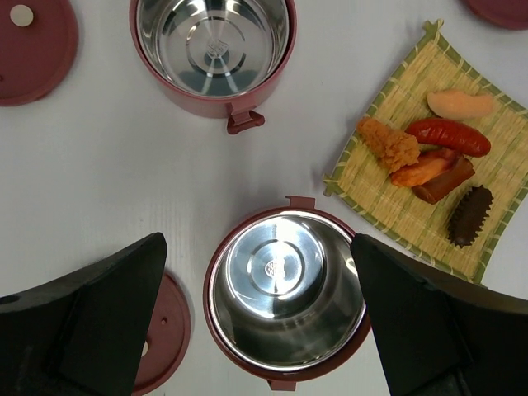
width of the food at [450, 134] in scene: 2.8 cm
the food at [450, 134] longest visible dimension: 9.1 cm
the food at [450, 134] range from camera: 33.5 cm
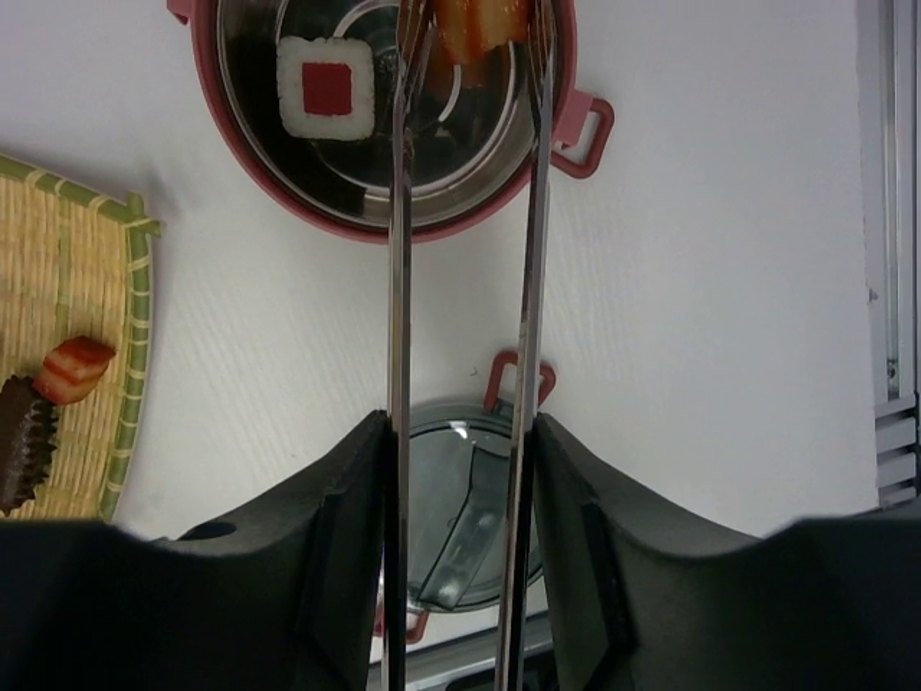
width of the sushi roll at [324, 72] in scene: 4.1 cm
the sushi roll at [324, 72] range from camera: 24.1 cm
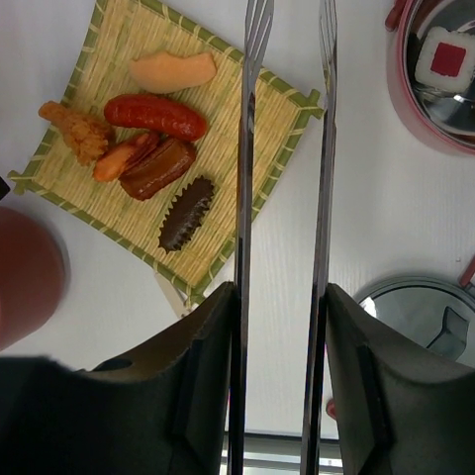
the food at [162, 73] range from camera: 32.8 cm
